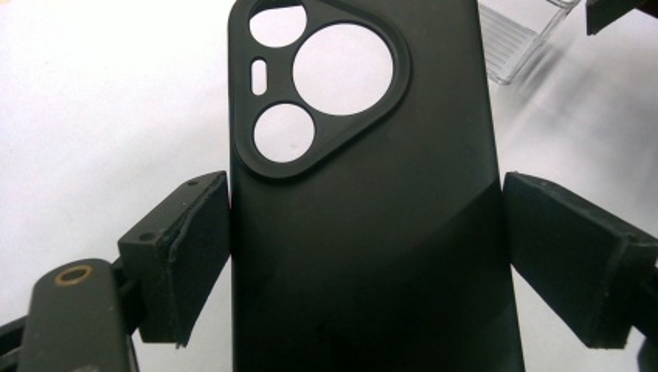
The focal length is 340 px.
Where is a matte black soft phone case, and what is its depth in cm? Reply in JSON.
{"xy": [373, 290], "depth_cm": 8.0}
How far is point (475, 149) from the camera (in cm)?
8.3
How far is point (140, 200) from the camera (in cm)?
19.3
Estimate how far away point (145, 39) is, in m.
0.256
